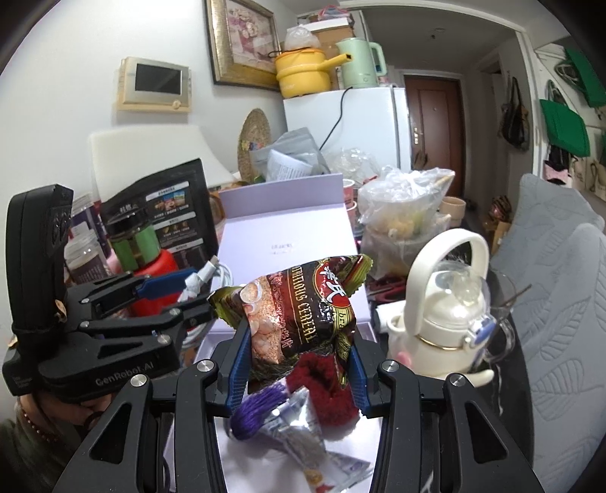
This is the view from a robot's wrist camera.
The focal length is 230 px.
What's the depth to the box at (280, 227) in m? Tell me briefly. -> The depth is 0.387 meters.
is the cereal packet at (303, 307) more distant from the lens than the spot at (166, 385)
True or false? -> true
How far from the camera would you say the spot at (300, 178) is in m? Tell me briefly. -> I'd say 0.380 meters.
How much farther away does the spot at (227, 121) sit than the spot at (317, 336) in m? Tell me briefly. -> Around 0.581 meters deeper.
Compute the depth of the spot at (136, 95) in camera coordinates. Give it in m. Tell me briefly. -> Looks like 0.341 meters.
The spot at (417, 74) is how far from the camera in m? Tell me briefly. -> About 2.289 meters from the camera.
